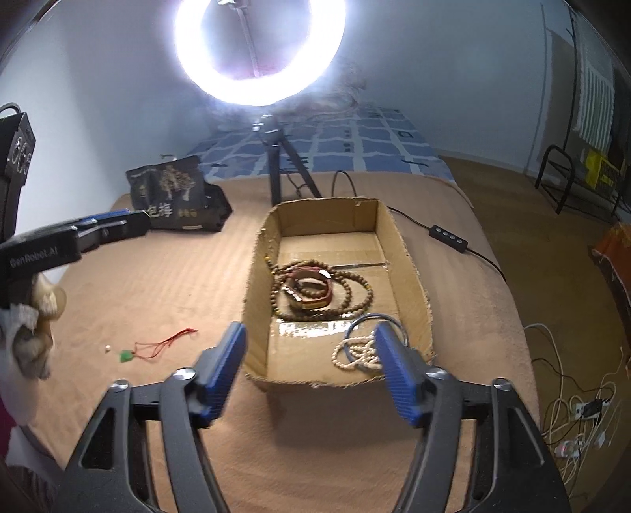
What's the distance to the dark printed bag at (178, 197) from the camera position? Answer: Around 41 cm
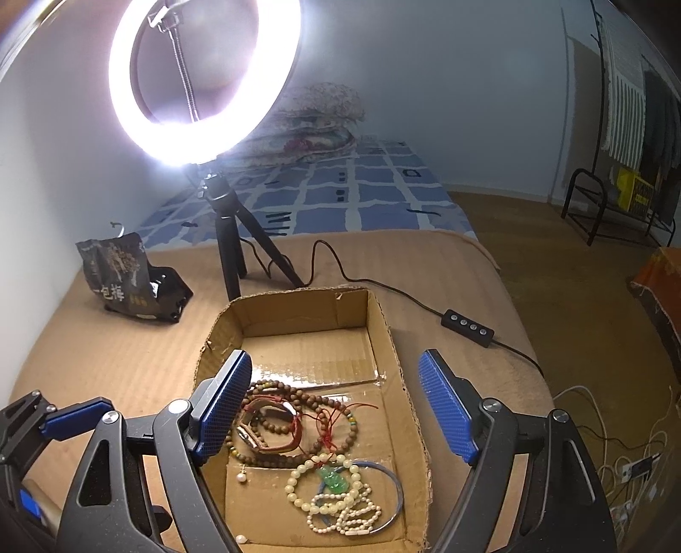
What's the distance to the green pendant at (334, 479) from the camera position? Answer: Around 17 cm
